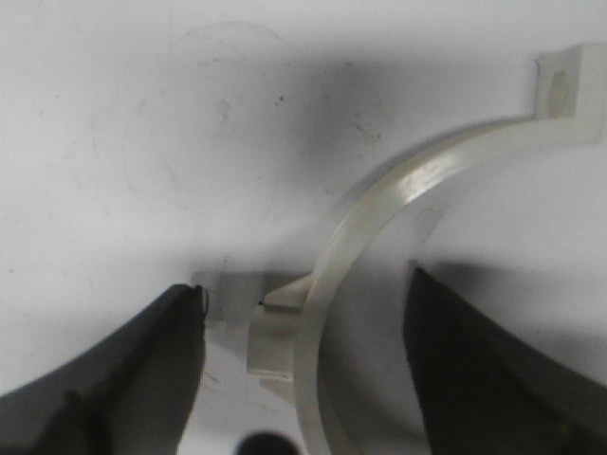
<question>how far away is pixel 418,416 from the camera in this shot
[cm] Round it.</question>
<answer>The camera is 13 cm from pixel 418,416.</answer>
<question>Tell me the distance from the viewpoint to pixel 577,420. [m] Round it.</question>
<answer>I'd estimate 0.06 m.</answer>
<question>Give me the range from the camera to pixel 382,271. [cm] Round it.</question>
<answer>Looks like 13 cm.</answer>
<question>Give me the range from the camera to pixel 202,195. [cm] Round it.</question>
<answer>Approximately 13 cm.</answer>
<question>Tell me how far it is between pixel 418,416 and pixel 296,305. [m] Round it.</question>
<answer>About 0.05 m, straight-line.</answer>
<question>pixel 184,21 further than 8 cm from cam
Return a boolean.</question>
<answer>True</answer>
